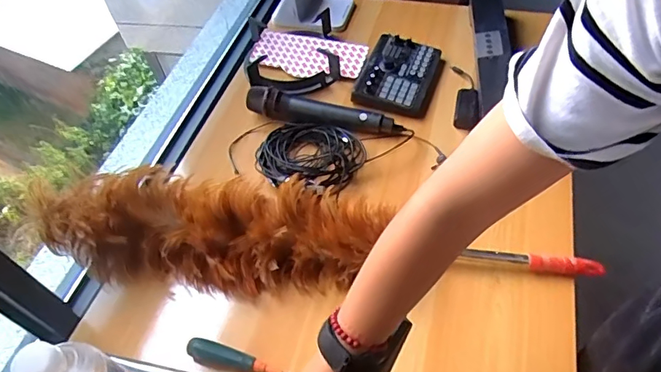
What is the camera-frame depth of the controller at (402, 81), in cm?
83.9
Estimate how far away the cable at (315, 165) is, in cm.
73.3
